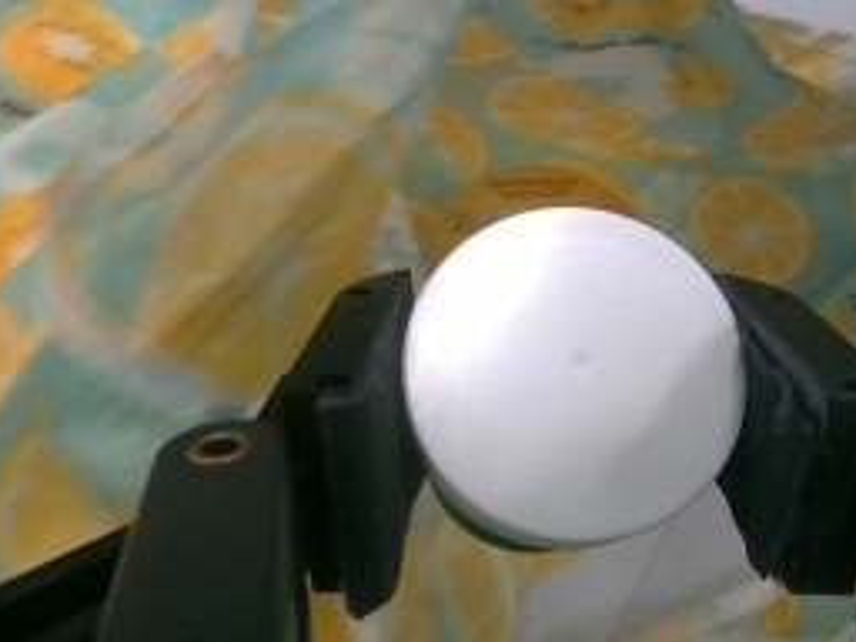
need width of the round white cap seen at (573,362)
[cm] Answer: 4.2 cm.
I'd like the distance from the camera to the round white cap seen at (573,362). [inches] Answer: 3.4 in.
